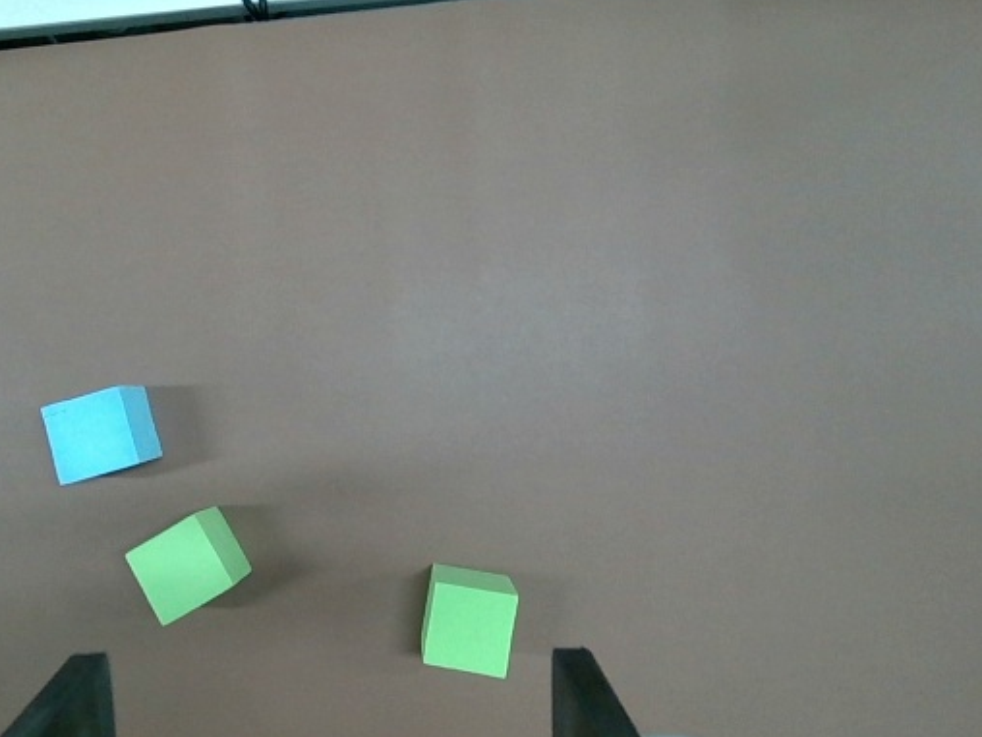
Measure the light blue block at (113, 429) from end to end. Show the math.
True size ≈ 7.6 cm
Opposite edges: (51, 446), (154, 419)
Size in pixels = √((154 − 51)² + (446 − 419)²) = 106 px
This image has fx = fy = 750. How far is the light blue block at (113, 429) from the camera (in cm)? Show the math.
Depth = focal length × true size ÷ size in pixels = 750 × 7.6 ÷ 106 = 53.8 cm
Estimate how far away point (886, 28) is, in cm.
58.1
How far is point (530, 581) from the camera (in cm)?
58.8
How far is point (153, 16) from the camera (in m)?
0.605
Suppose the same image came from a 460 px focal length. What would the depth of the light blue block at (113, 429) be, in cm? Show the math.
Depth = focal length × true size ÷ size in pixels = 460 × 7.6 ÷ 106 = 33.0 cm
